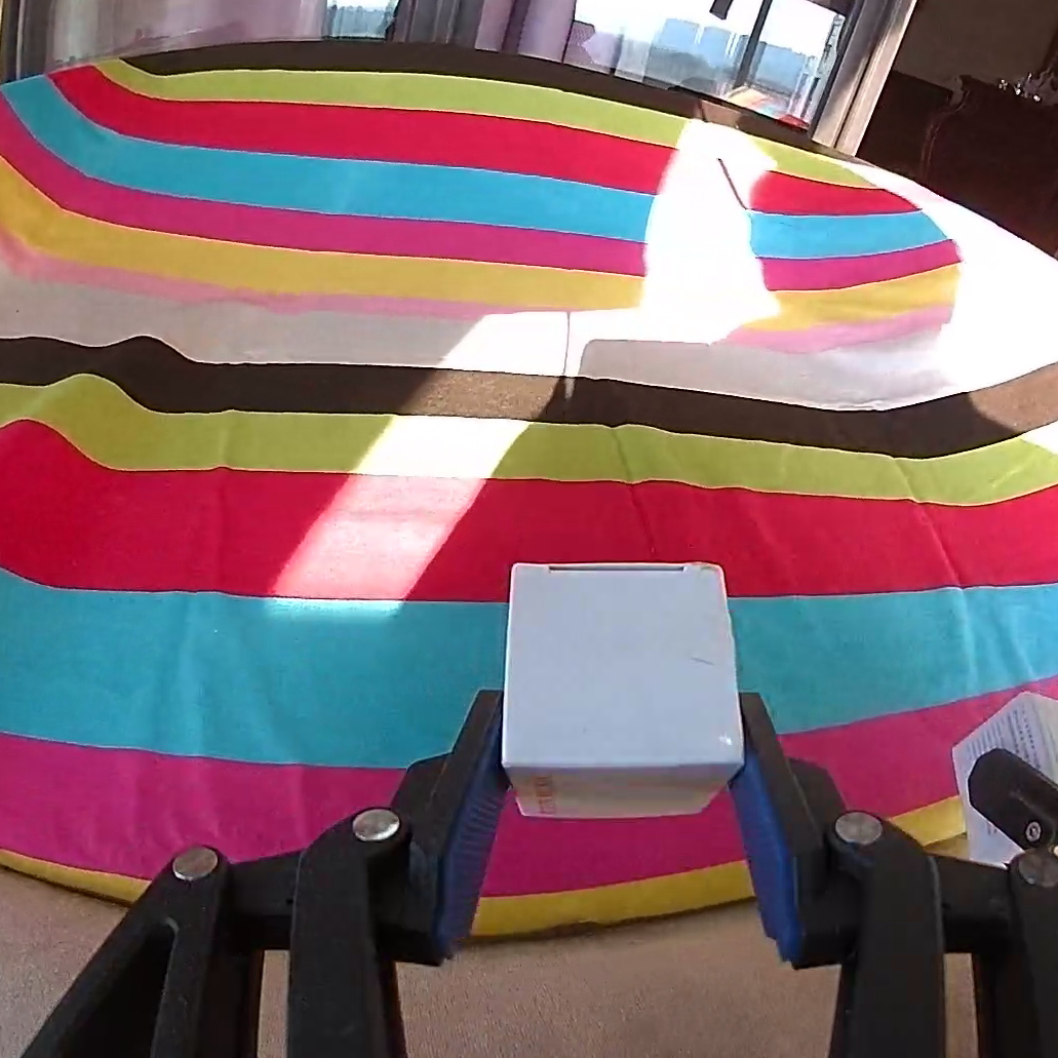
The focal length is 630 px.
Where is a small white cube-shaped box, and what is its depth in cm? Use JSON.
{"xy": [620, 670], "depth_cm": 10.6}
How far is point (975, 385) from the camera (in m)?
0.393
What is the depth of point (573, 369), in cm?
34.3
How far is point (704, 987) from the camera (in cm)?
14.6
